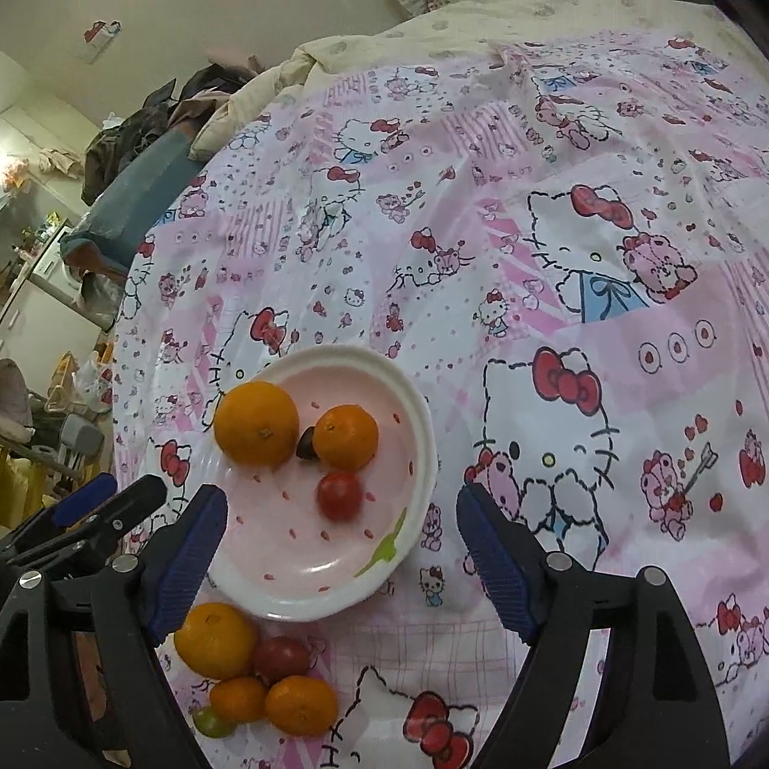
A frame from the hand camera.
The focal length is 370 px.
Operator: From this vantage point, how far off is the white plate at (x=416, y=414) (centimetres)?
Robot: 21.6 centimetres
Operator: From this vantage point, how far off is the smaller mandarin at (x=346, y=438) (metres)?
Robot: 0.224 metres
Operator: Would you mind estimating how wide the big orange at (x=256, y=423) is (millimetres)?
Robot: 63 millimetres
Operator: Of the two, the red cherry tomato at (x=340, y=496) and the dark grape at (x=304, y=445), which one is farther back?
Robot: the dark grape
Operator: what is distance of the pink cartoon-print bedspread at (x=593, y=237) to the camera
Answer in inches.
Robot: 7.8 inches
